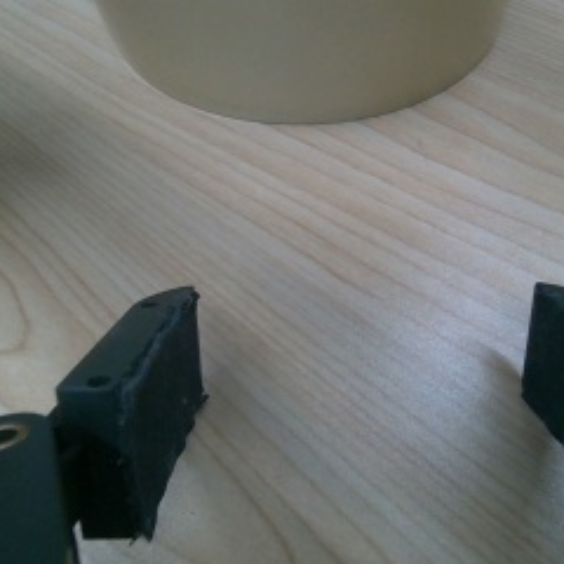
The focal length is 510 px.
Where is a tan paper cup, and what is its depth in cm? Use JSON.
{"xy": [287, 62], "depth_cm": 12.6}
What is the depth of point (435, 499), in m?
0.095
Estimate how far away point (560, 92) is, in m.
0.149
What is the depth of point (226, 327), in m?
0.112
